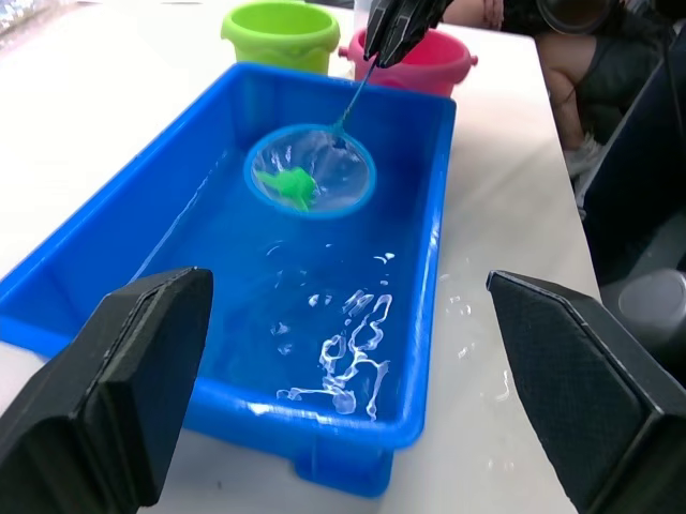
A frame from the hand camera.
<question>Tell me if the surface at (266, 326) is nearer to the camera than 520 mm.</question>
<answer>yes</answer>
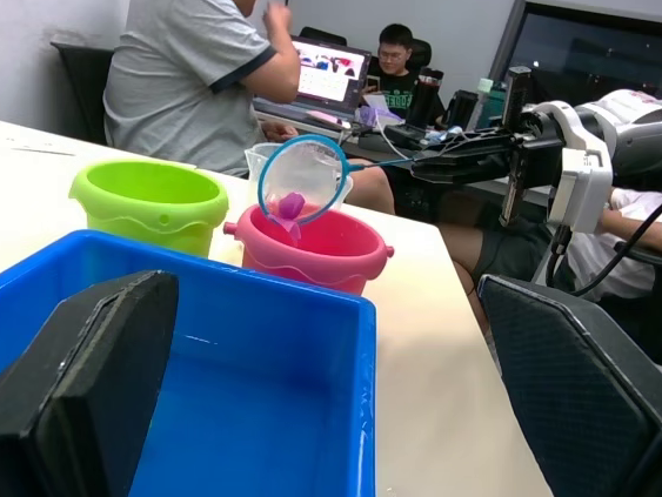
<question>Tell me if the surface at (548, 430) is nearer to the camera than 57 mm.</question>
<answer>no</answer>
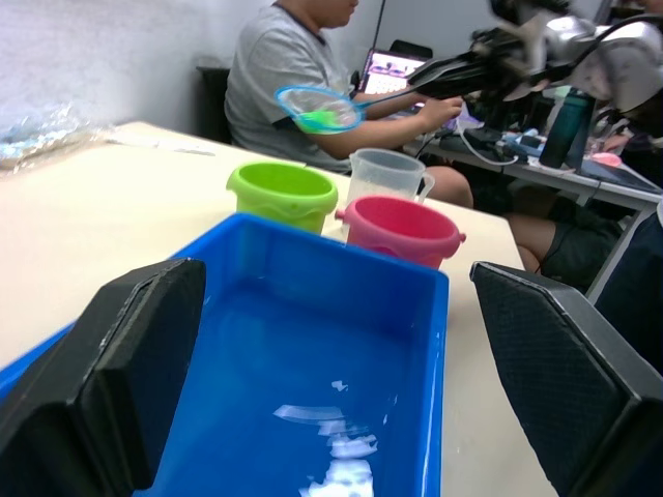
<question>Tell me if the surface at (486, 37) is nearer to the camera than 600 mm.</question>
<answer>yes</answer>
